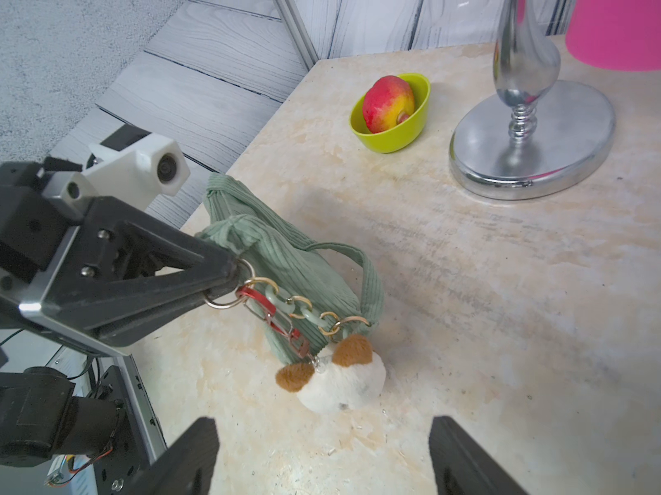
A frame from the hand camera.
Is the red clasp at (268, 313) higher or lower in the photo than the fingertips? higher
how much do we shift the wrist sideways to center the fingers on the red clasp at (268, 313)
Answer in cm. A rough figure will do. left: 3
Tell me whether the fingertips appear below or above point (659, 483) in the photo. above
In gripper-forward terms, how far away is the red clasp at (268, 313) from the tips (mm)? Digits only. 72
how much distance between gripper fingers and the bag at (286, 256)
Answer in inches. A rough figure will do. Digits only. 4
